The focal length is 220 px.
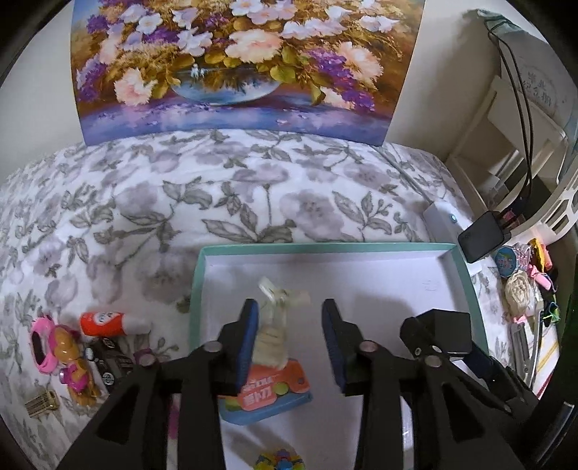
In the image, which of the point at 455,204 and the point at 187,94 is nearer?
the point at 187,94

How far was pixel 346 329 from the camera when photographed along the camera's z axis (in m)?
0.089

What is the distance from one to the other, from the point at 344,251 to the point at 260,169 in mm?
151

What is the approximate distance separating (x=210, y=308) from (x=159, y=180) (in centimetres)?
18.3

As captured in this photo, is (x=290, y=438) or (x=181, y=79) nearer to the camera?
(x=290, y=438)

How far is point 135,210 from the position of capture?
0.693 ft

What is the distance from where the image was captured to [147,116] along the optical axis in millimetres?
270

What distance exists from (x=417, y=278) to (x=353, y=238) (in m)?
0.089

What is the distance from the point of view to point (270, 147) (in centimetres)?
30.0

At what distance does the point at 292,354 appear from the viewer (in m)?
0.168

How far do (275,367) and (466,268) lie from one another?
0.244 m

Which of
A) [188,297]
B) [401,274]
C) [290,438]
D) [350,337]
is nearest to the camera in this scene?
[350,337]

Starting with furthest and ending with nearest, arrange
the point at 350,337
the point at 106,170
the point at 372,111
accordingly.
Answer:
1. the point at 372,111
2. the point at 106,170
3. the point at 350,337

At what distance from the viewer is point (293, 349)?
170 mm

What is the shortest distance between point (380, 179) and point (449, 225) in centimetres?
12.2

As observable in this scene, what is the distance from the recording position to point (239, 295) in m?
0.187

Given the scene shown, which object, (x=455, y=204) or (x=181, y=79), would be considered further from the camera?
(x=455, y=204)

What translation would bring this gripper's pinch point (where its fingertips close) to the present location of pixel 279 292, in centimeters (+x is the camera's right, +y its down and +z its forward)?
(-0.6, -0.4, 2.3)

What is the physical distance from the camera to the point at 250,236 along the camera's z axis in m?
0.221

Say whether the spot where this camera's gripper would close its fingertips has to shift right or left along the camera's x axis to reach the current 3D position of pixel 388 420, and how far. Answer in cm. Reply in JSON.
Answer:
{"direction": "right", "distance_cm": 2.8}

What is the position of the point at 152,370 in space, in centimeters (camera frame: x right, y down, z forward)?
(-4.5, 4.1, 5.5)

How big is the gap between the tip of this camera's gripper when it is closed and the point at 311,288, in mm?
72

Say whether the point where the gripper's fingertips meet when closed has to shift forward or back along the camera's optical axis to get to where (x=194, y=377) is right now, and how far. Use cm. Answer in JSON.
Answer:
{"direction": "back", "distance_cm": 7.5}

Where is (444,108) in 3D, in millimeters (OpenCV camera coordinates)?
(347, -310, 323)

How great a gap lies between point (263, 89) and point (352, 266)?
28.2 centimetres

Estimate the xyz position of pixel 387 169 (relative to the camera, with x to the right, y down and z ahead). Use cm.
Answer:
(16.4, -13.0, 32.1)

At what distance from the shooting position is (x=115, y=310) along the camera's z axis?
0.523 feet
